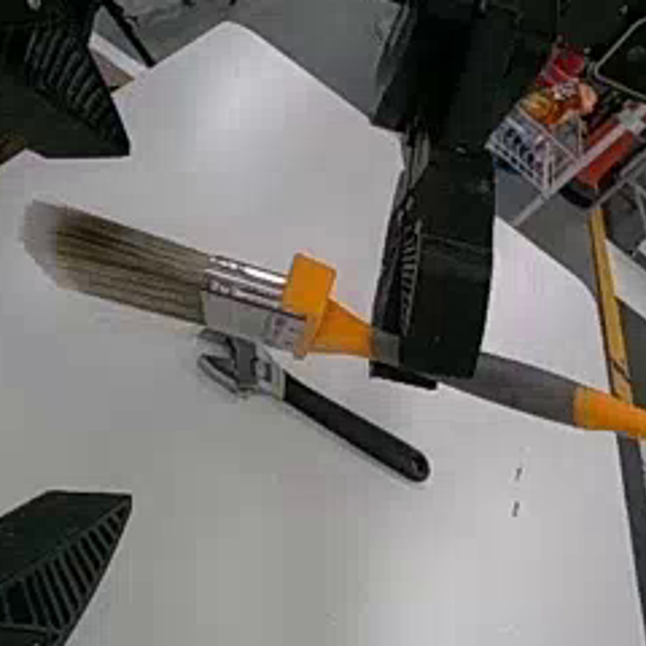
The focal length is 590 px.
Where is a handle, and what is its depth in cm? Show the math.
Position in the image: (362, 434)
Edge pixels: (286, 387), (429, 475)
Apparent size = sqrt((429 - 286)**2 + (475 - 387)**2) = 168 px
Actual size ~ 12.7 cm
Distance from the camera = focal length * actual size / apparent size = 590 * 12.7 / 168 = 44.6 cm
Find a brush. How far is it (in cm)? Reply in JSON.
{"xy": [103, 259], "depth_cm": 18.4}
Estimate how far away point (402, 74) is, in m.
0.248
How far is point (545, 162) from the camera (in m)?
1.302
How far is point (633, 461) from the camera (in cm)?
204.1
